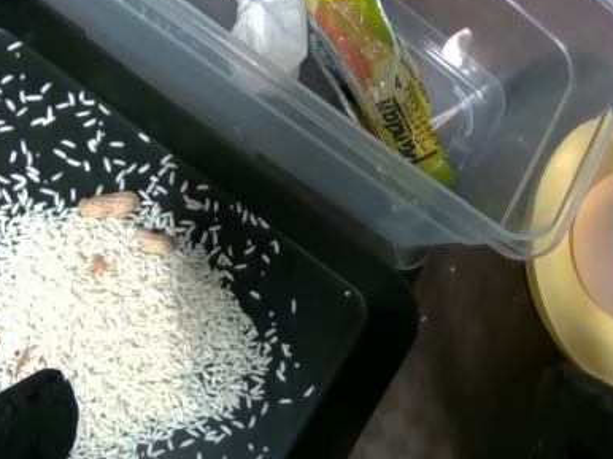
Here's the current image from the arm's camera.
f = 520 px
fingertips—the yellow-green snack wrapper at pixel column 358, row 51 distance, in cm?
22.1 cm
fingertips—the white tissue at pixel column 270, row 27 distance, in cm?
20.1 cm
